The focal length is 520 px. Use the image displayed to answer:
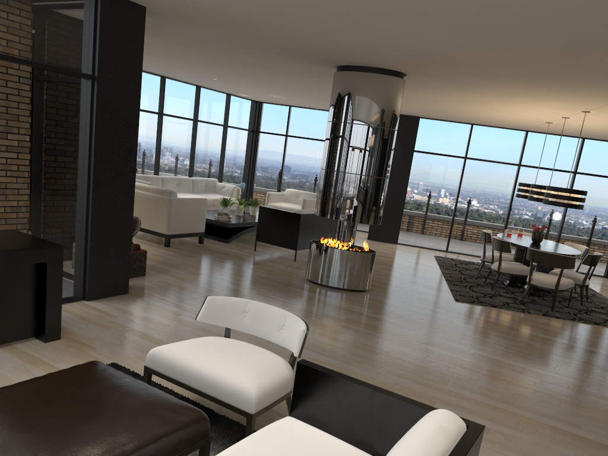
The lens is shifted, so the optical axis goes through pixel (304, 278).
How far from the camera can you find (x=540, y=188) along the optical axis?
8.17 metres

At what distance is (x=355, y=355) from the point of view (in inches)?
180

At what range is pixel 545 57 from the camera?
4576 millimetres

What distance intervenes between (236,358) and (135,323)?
195 centimetres

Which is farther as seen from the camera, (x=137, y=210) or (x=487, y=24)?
(x=137, y=210)

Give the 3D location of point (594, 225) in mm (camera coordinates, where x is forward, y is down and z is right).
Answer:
(10882, -1086, 6022)

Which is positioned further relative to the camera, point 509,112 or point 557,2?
point 509,112

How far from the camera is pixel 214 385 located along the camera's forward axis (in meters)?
2.79

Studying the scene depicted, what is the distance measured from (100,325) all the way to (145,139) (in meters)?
6.68

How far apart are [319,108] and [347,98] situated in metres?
6.45

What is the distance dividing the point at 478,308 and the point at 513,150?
17.9 ft

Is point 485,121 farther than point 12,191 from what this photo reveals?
Yes

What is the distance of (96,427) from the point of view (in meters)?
2.07

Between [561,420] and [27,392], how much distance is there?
11.5 ft

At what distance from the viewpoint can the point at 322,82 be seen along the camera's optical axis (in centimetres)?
798

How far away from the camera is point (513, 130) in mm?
10798

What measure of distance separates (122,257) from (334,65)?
11.4ft

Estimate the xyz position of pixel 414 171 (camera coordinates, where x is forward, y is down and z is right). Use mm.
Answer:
(11319, -2309, 2391)

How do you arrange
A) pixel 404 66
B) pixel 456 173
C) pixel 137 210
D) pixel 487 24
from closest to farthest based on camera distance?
1. pixel 487 24
2. pixel 404 66
3. pixel 137 210
4. pixel 456 173

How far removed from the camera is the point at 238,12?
4508 mm

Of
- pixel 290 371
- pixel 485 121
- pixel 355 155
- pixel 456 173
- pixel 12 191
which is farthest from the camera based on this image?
pixel 456 173

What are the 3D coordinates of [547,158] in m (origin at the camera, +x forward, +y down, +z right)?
(10.79, -2.46, 5.00)

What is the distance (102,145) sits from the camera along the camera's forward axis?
474cm
